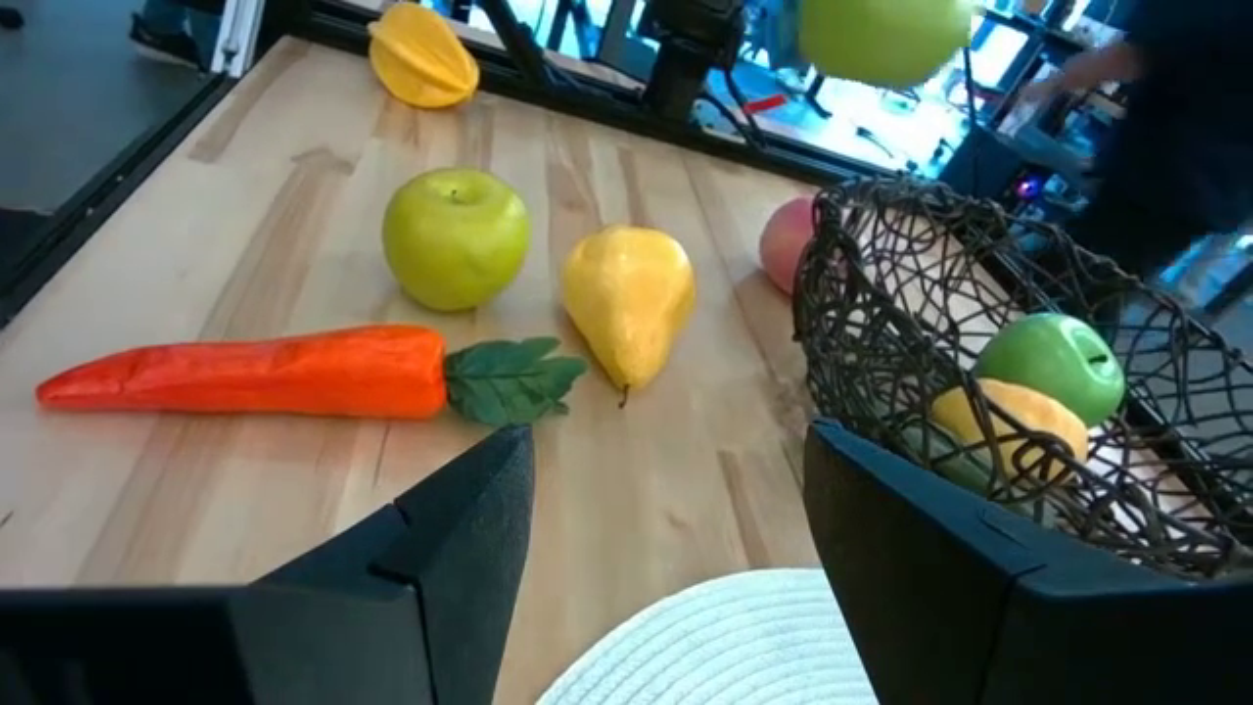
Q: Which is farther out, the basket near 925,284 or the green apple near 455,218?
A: the basket
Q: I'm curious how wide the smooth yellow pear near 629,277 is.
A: about 7 centimetres
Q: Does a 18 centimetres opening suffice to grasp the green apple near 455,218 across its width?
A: yes
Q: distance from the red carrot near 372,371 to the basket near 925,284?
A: about 53 centimetres
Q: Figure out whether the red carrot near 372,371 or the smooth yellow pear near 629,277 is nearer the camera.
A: the red carrot
